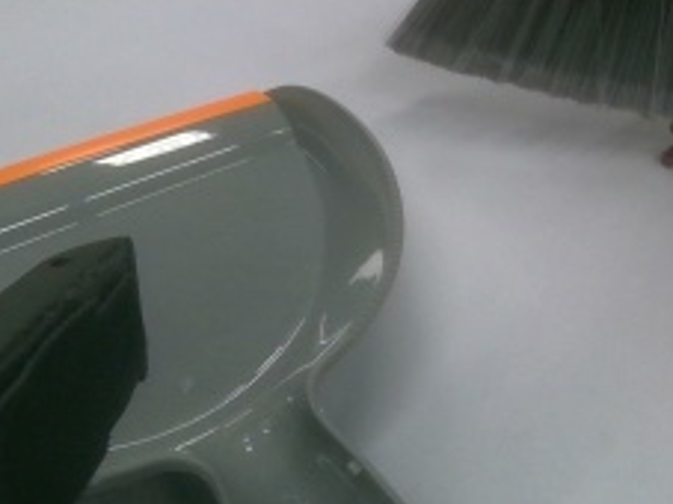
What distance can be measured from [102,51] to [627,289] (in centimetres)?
24.4

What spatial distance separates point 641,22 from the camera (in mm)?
221

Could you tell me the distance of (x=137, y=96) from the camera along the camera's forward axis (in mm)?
272

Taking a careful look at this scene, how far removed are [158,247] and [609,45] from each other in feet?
0.566

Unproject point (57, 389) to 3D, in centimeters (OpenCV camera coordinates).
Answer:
(-2.9, 1.4, 7.0)

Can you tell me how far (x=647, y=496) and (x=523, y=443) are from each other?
0.033m

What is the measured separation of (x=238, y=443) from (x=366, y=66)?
0.208m

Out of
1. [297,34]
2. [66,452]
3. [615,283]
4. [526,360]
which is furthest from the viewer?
[297,34]

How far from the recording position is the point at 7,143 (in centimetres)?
24.7

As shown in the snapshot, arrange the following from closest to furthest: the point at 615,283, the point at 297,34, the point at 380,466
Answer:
the point at 380,466 → the point at 615,283 → the point at 297,34

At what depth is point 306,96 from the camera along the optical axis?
0.797 ft

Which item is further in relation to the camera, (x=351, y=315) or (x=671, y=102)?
(x=671, y=102)

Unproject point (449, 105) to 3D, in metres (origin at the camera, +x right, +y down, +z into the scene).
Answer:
(0.049, -0.064, 0.276)

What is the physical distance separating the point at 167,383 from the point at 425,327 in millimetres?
75

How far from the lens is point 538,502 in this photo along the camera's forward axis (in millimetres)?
159

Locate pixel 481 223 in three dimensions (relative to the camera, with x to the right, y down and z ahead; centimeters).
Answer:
(5.2, -1.0, 22.6)

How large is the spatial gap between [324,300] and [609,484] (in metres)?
0.093

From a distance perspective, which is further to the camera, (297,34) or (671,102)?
(297,34)

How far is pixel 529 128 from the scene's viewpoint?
26.6 centimetres

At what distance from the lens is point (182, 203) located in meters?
0.223

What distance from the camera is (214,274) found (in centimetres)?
20.4

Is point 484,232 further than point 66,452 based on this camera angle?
Yes

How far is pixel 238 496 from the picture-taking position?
12.3cm
